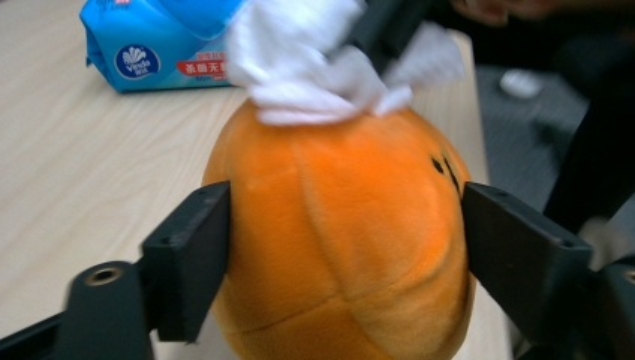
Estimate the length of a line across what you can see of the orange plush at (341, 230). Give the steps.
Real size ≈ 6.1 cm
Endpoints: (231, 230), (463, 230)
Apparent size = 463 − 231 = 232 px
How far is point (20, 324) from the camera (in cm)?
16.5
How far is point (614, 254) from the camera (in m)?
0.277
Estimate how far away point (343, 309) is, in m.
0.069
